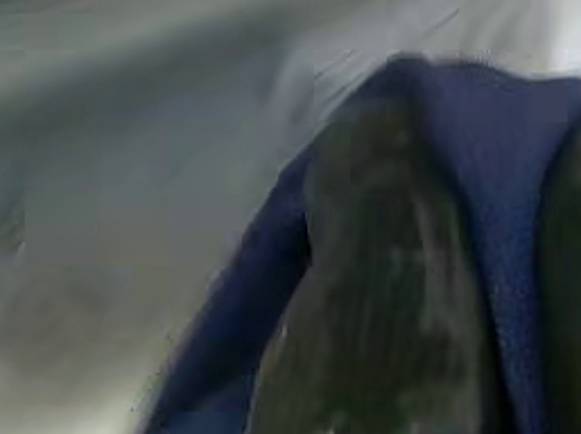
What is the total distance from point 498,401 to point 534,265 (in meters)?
0.01

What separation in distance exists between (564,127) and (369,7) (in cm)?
11.2

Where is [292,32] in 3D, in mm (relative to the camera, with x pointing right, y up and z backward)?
(0, 35, -174)

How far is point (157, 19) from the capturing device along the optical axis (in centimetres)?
16.6

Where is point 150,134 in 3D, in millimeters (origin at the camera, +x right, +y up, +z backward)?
(-24, 15, -165)

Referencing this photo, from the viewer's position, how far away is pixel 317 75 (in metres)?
0.18

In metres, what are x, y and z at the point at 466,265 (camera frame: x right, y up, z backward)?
(0.012, -0.003, -0.065)

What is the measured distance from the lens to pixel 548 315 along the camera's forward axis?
6.3cm

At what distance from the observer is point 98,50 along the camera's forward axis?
16.2 cm

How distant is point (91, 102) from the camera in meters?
0.16

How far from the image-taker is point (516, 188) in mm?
68

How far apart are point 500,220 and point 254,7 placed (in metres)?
0.12

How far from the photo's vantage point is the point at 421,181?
0.07m

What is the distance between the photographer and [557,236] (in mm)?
64

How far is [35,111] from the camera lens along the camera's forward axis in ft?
0.52
